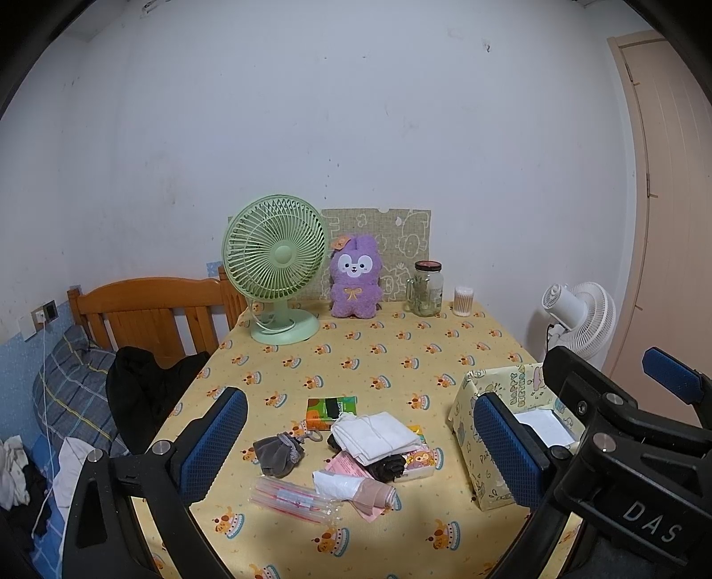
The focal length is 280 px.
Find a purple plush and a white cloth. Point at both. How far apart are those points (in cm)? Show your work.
Purple plush: at (357, 264), depth ≈ 71.4 cm
White cloth: at (377, 437), depth ≈ 28.3 cm
Offset across the image ≈ 26.5 cm
Depth offset = 71.4 − 28.3 = 43.1 cm
Total distance = √(offset across the image² + depth offset²) = √(26.5² + 43.1²) = 50.6 cm
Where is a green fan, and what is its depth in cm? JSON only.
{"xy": [275, 242], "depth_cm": 48.7}
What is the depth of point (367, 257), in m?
0.721
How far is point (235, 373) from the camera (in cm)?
49.6
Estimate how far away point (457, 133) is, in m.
0.658
